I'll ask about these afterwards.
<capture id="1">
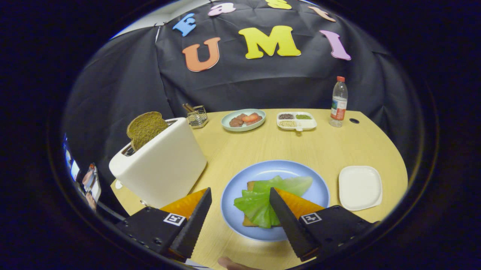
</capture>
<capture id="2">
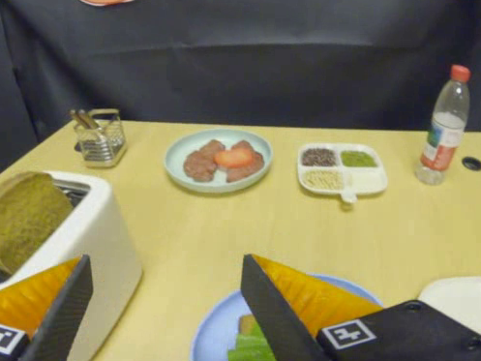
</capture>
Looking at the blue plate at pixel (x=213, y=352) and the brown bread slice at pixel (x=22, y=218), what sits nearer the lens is the brown bread slice.
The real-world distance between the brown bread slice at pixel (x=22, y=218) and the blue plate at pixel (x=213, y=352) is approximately 23.6 cm.
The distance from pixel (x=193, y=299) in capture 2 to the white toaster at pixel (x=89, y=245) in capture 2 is 16.6 cm.
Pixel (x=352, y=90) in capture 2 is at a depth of 77.6 cm.
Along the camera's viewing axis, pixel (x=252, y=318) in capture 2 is 31.3 cm out.
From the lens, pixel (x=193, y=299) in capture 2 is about 35.2 cm away.
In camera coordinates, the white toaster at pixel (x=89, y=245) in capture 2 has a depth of 24.2 cm.
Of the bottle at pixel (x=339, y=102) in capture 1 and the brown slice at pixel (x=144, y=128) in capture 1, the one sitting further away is the bottle.
